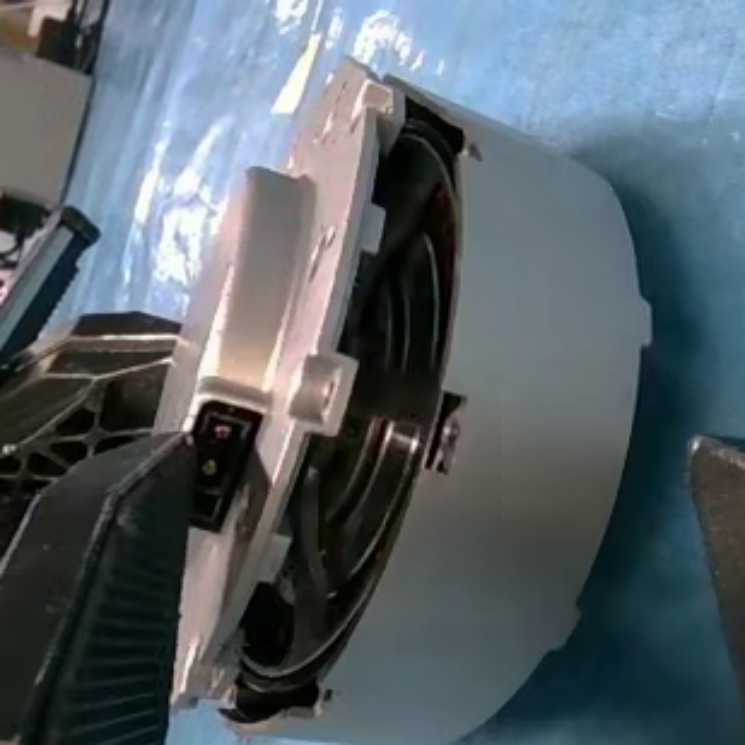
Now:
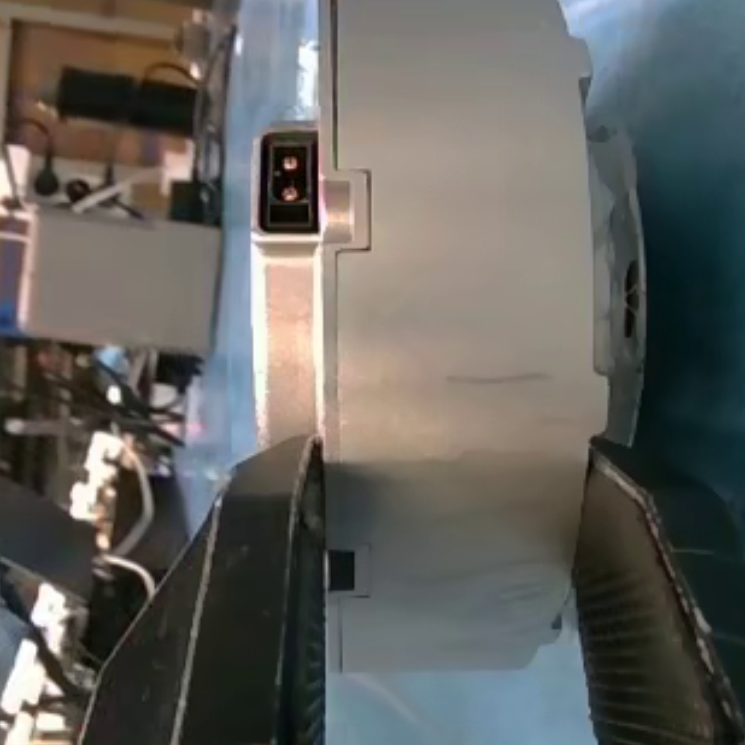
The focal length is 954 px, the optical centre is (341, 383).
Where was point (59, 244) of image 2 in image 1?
out of view
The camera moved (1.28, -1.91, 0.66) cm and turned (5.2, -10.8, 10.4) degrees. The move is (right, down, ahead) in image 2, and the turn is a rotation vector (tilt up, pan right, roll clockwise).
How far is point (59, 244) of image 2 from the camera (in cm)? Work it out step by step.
Match in image 1: out of view, so can't triangulate
Estimated depth ≈ 83.9 cm
